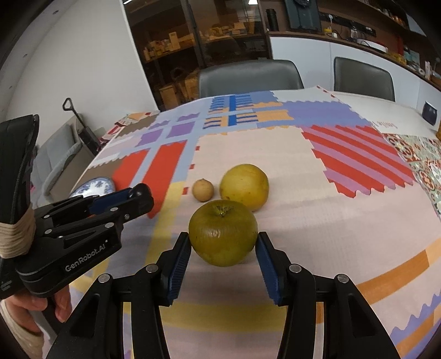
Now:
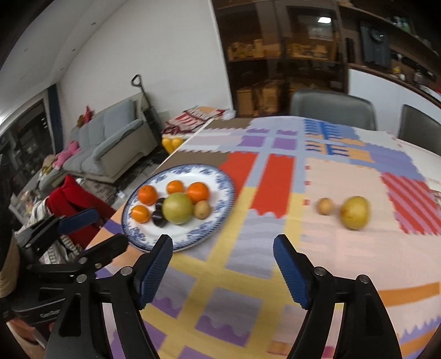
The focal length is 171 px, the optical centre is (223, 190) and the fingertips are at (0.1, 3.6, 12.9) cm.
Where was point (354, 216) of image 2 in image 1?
[233, 195]
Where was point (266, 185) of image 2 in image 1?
[147, 182]
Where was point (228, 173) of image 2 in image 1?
[115, 180]
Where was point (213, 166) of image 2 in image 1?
[105, 176]
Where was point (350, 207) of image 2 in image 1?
[225, 183]
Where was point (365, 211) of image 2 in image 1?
[255, 183]
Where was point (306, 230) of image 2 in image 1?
[177, 226]
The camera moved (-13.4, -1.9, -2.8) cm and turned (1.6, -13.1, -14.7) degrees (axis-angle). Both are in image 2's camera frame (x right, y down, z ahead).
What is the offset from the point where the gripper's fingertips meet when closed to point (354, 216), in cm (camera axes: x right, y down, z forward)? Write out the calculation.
In image 1: (233, 195)
Lens distortion: too large to triangulate
Depth by eye ≈ 17.7 cm
Right of the camera ≈ 17.6 cm
Down from the camera ≈ 3.5 cm
From the fingertips = (right, down, depth) − fingertips = (17.6, 3.5, 17.7) − (0.1, 3.6, 12.9) = (17.5, -0.1, 4.8) cm
Between the fingers? no
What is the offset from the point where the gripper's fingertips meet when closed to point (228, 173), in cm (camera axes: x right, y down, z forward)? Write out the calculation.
In image 1: (115, 180)
Lens distortion: too large to triangulate
Depth by eye ≈ 35.0 cm
Right of the camera = (x − centre x) × depth ÷ focal length = (228 − 223) × 35.0 ÷ 171 = 1.0 cm
Down from the camera = (y − centre y) × depth ÷ focal length = (173 − 190) × 35.0 ÷ 171 = -3.5 cm
From the fingertips = (right, down, depth) − fingertips = (1.0, -3.5, 35.0) − (0.1, 3.6, 12.9) = (0.9, -7.1, 22.1) cm
Between the fingers? no
